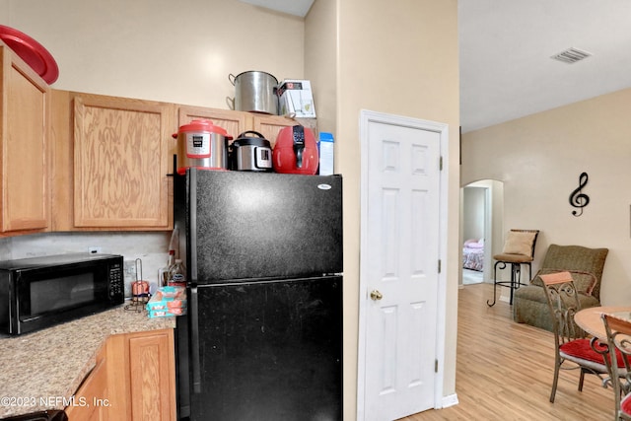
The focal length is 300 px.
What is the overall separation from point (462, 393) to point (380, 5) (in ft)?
9.97

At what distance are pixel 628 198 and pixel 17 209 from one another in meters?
5.65

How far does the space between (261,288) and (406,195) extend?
1214 millimetres

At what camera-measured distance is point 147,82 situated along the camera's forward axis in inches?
83.3

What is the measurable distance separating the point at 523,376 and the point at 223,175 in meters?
3.19

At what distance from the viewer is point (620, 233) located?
3.74m

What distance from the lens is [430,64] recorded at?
2.23 metres

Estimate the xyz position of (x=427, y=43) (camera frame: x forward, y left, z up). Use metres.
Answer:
(2.22, -0.82, 1.23)

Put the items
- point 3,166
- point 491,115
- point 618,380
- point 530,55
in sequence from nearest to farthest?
point 3,166
point 618,380
point 530,55
point 491,115

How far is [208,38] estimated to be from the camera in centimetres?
225

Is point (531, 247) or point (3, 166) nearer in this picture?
point (3, 166)

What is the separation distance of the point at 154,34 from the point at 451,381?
11.1 feet

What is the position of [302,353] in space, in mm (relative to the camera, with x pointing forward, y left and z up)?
(1600, 70, -757)

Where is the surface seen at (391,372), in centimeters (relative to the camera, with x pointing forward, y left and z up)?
(211, -53, -113)

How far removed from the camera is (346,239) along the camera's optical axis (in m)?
1.96

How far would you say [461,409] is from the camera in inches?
90.0

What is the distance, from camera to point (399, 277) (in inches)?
83.7

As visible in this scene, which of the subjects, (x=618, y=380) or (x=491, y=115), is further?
(x=491, y=115)

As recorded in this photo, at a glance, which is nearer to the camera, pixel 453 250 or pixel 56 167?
pixel 56 167

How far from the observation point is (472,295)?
5605 millimetres

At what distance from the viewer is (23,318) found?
4.59 feet

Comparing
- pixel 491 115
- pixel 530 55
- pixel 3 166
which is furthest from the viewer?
pixel 491 115

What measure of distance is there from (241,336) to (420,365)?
1441 millimetres
